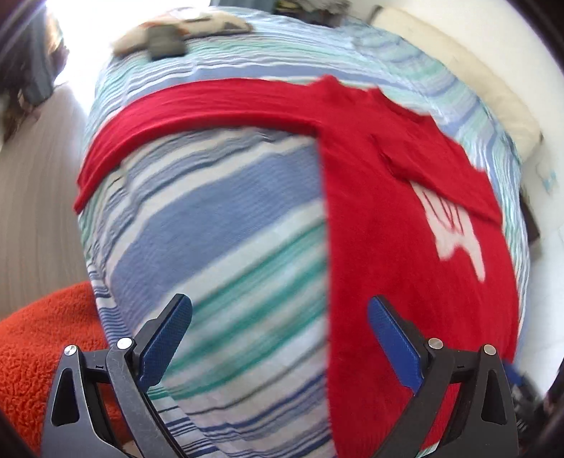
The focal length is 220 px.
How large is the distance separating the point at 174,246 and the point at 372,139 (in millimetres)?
236

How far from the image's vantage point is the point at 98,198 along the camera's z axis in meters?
0.170

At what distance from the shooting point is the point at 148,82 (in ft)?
0.708

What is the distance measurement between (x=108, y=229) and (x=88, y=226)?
0.075m

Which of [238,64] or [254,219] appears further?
[238,64]

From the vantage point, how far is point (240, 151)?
17.3cm

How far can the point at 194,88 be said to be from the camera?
0.669 ft

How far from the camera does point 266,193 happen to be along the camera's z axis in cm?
15.8

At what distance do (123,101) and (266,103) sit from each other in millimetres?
198

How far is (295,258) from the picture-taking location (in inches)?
5.49

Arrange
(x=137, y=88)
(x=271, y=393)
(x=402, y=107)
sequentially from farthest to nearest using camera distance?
(x=402, y=107)
(x=137, y=88)
(x=271, y=393)

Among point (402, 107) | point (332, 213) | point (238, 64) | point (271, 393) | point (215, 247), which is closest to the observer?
point (271, 393)

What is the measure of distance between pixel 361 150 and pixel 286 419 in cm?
23.9

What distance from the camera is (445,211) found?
0.694ft

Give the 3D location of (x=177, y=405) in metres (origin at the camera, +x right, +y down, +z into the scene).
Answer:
(-0.068, 0.115, 0.098)

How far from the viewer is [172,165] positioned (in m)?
0.153

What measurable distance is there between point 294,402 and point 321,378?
2.2cm

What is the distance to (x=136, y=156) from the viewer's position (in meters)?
0.158

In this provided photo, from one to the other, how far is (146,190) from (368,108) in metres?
0.314

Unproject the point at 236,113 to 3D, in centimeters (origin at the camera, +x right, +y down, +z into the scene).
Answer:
(-4.1, -10.6, 18.0)

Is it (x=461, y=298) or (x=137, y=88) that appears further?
(x=137, y=88)

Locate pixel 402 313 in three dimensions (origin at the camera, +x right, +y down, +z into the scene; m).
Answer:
(0.085, 0.059, 0.132)
